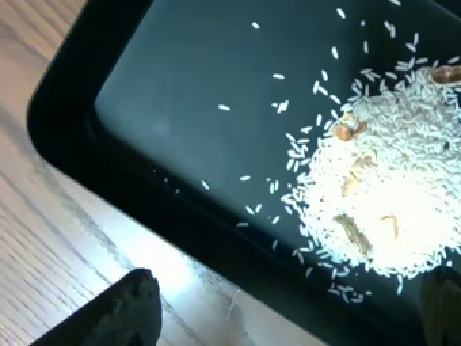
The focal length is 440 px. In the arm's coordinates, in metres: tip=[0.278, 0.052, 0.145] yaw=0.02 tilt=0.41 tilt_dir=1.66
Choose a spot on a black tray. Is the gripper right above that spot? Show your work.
Black tray: pixel (189, 40)
Spot straight below the gripper: (292, 182)
Offset right in the picture ≈ -0.059 m
Offset up in the picture ≈ 0.078 m
Picture right, in the arm's axes = (cos(yaw), sin(yaw)) = (cos(0.02), sin(0.02)) = (1.000, 0.020)
Picture up, in the arm's axes = (-sin(yaw), cos(yaw)) = (-0.020, 1.000)
Move = offset right × picture right + offset up × picture up = -0.059 × (1.000, 0.020) + 0.078 × (-0.020, 1.000) = (-0.061, 0.077) m
Goal = tip + move = (0.278, 0.052) + (-0.061, 0.077) = (0.217, 0.129) m
Distance to move = √((-0.061)² + 0.077²) = 0.098 m
Lined up (within 0.02 m)? 0.098 ≥ 0.02, so no
